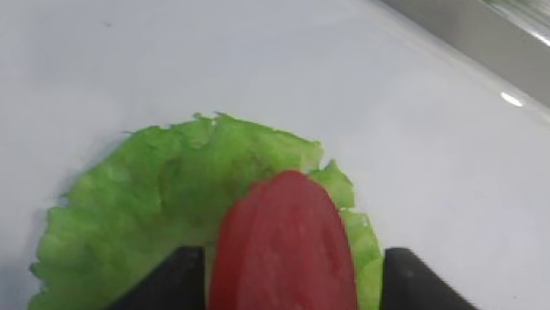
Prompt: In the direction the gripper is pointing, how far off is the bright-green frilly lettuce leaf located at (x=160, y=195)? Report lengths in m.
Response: 0.06 m

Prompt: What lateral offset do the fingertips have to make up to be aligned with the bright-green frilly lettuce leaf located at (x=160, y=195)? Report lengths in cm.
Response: left: 4 cm

